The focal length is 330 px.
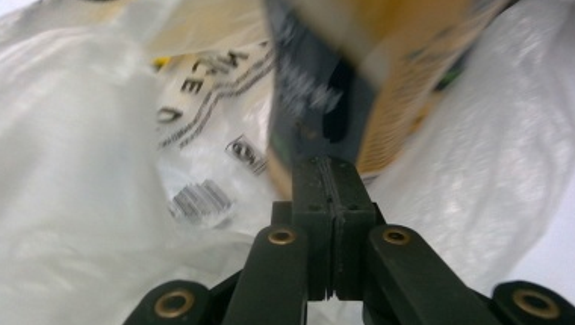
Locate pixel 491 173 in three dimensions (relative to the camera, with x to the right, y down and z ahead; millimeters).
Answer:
(105, 5, 168)

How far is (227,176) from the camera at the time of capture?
149mm

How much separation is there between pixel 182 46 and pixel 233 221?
10.1cm

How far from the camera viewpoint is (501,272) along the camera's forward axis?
14.4 cm

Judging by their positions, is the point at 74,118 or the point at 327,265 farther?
the point at 74,118

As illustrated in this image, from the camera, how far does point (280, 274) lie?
6.0 centimetres

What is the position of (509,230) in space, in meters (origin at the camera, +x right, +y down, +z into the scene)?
(0.105, 0.032, 0.153)

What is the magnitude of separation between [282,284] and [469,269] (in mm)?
123

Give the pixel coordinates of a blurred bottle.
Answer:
(377, 58)

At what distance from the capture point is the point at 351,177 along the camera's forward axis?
3.58 inches

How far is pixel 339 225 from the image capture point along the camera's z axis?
77 mm

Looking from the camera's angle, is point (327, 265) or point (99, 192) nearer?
point (327, 265)

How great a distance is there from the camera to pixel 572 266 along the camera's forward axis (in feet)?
0.474

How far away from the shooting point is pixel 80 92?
169mm

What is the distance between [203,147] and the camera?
0.524 feet

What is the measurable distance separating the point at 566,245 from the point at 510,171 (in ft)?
0.134

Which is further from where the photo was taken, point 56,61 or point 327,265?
point 56,61

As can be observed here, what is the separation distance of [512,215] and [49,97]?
238mm
